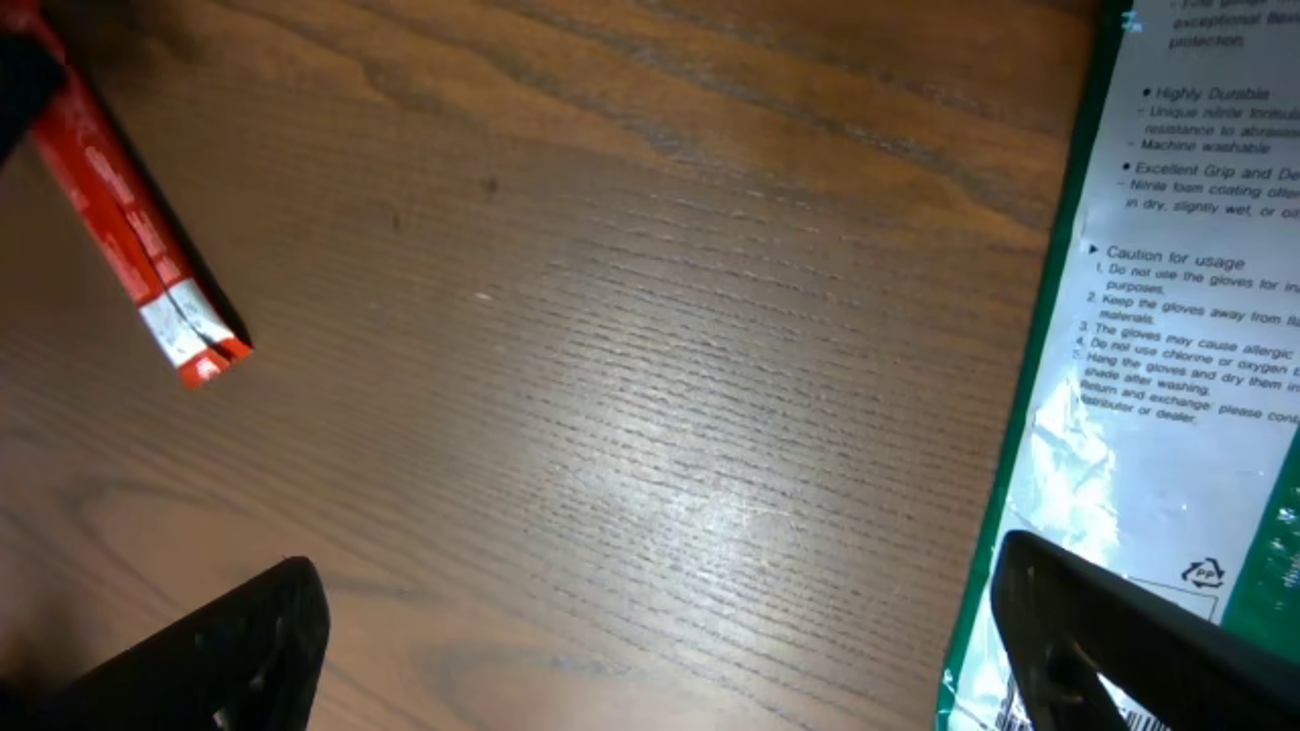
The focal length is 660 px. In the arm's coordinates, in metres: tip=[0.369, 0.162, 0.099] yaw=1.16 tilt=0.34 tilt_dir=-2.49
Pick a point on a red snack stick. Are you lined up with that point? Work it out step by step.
Red snack stick: pixel (84, 151)
Going straight down, the gripper lands at: (754, 389)
Gap right in the picture ≈ -0.240 m
Gap up in the picture ≈ 0.070 m
Picture right, in the arm's axes = (cos(yaw), sin(yaw)) = (cos(1.16), sin(1.16)) = (0.399, 0.917)
Picture up, in the arm's axes = (-sin(yaw), cos(yaw)) = (-0.917, 0.399)
Move = gap right · picture right + gap up · picture up = -0.240 · (0.399, 0.917) + 0.070 · (-0.917, 0.399) = (-0.160, -0.192) m
Goal = tip + move = (0.369, 0.162) + (-0.160, -0.192) = (0.209, -0.030) m
Length of the move = √((-0.160)² + (-0.192)²) = 0.250 m
Lined up (within 0.02 m)? 0.250 ≥ 0.02, so no
